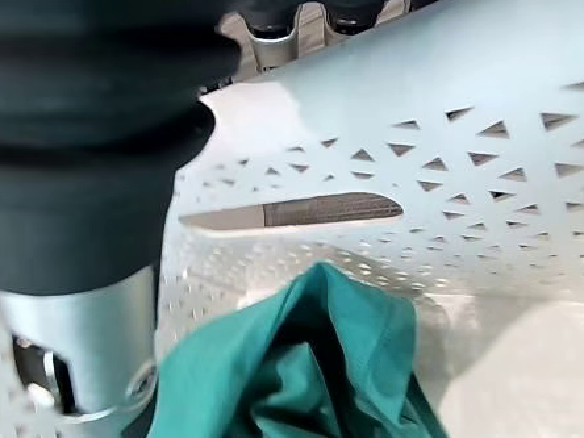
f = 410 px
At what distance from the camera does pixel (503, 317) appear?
~22.8 centimeters
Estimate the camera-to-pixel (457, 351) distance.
~23.5 centimeters
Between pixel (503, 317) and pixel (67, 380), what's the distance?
~21.9 centimeters
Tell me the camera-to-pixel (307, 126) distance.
~12.5 centimeters
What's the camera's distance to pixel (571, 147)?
~9.6 centimeters
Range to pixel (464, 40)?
~9.5 centimeters
